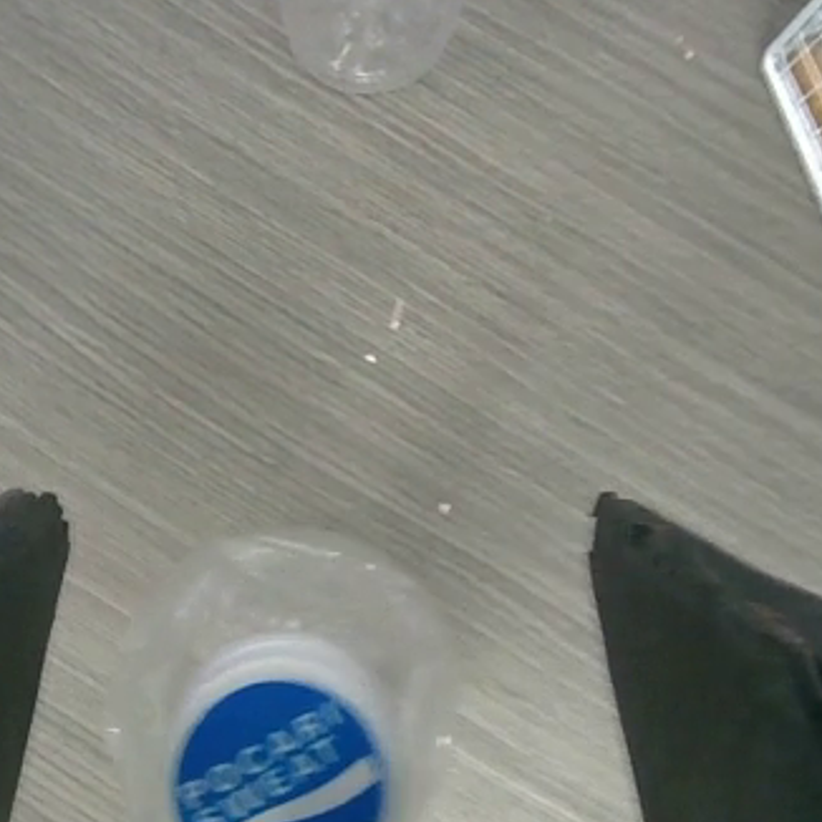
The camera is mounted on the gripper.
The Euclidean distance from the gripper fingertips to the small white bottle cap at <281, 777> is 3.7cm.
